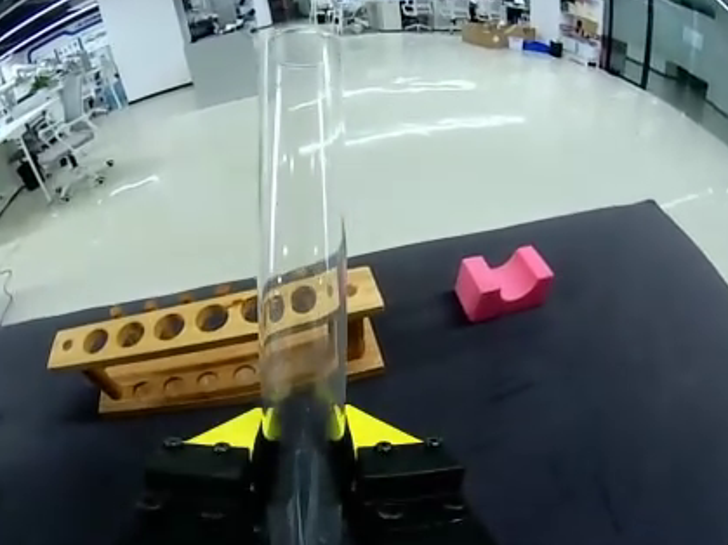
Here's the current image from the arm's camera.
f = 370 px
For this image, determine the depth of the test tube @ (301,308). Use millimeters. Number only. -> 95
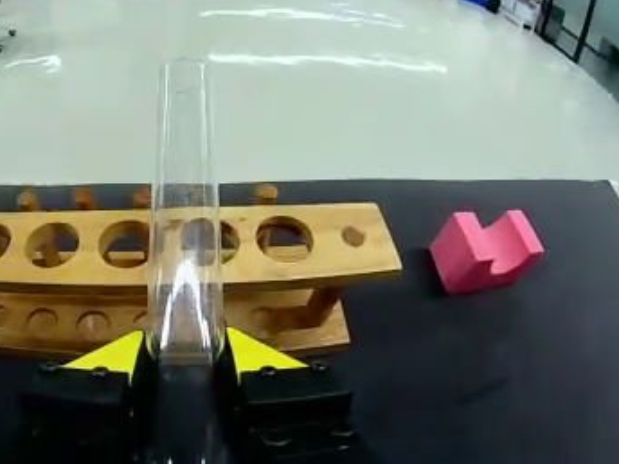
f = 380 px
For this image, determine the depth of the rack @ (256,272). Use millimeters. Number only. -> 133
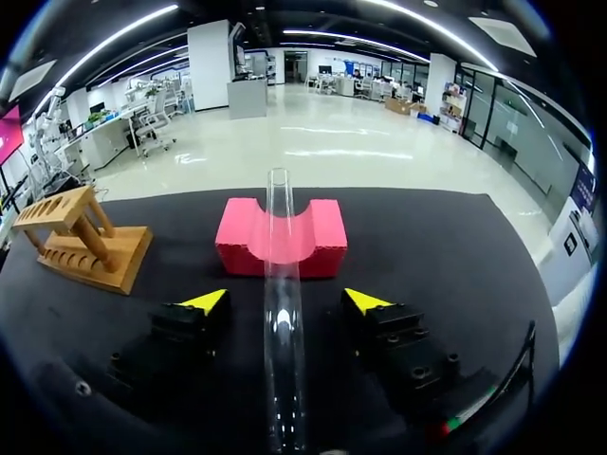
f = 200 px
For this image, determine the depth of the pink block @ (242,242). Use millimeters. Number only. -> 116
